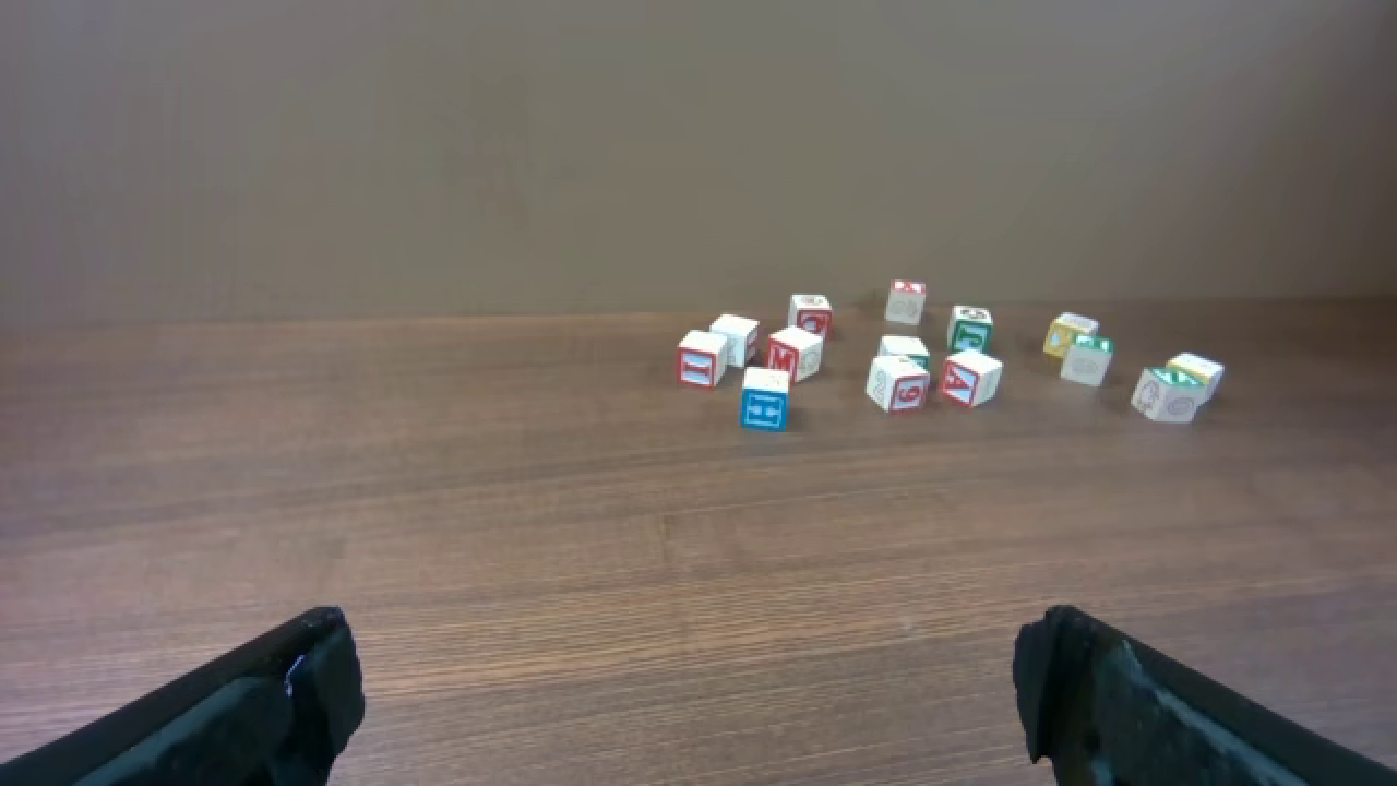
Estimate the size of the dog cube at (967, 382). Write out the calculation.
True size ≈ 4.1 cm
Opposite edges: (960, 405), (978, 351)
Apparent size = sqrt((978 - 960)^2 + (405 - 351)^2) = 57 px
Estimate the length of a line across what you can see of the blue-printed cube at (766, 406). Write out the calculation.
True size ≈ 3.9 cm
Opposite edges: (766, 370), (766, 429)
Apparent size = 429 - 370 = 59 px
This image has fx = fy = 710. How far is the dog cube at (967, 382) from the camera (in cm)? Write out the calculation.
Distance from the camera = focal length * true size / apparent size = 710 * 4.1 / 57 = 51.1 cm
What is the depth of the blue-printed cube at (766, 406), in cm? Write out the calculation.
Distance from the camera = focal length * true size / apparent size = 710 * 3.9 / 59 = 46.9 cm
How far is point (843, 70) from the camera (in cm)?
56.0
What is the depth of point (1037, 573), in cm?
36.8
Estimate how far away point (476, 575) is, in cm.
34.2
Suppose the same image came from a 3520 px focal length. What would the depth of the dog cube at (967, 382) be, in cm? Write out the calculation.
Distance from the camera = focal length * true size / apparent size = 3520 * 4.1 / 57 = 253.2 cm
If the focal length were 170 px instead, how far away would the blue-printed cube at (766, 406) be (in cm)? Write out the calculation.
Distance from the camera = focal length * true size / apparent size = 170 * 3.9 / 59 = 11.2 cm
